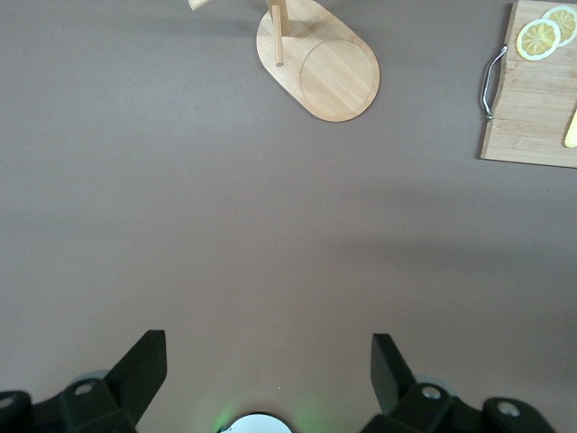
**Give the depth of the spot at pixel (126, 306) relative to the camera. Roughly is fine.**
Depth: 0.68m.

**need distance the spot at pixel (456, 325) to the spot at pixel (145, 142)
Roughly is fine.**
About 0.66m, straight-line.

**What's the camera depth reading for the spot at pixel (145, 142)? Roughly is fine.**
It's about 0.61m away.

